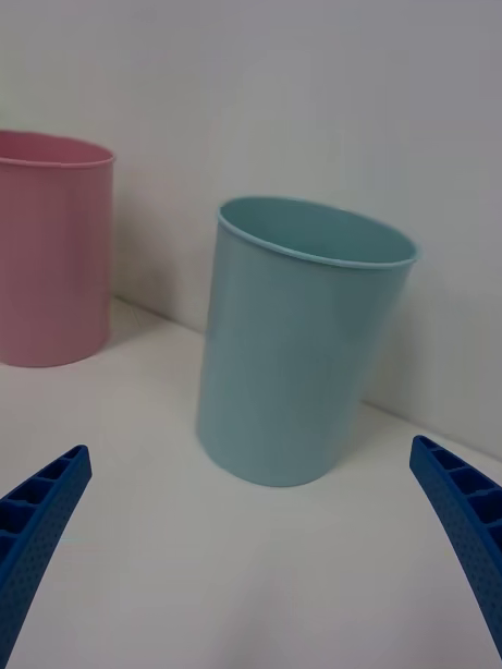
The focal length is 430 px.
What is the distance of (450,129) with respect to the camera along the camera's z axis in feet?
1.230

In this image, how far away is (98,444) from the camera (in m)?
0.394

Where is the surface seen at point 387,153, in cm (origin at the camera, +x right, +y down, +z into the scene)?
(13.0, -17.3, 40.6)

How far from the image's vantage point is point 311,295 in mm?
286

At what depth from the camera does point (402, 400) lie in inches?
19.63

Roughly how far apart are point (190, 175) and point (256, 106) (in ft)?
0.377

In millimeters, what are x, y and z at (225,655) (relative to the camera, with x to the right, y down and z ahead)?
(-16, 202, 267)

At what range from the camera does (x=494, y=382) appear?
0.441 meters

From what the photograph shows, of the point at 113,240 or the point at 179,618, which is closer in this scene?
the point at 179,618

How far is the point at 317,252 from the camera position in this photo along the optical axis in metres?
0.430

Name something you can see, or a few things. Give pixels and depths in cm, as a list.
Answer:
- pink bin (48, 266): 42.1 cm
- light blue bin (298, 357): 31.5 cm

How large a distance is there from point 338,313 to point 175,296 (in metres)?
0.345

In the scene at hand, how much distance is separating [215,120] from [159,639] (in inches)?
18.75

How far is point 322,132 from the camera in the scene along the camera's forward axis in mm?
424

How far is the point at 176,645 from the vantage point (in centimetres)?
26.7

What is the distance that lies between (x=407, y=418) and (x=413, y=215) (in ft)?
0.772

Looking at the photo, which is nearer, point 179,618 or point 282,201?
point 179,618

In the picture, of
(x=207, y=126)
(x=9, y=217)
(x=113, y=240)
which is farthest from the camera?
(x=113, y=240)
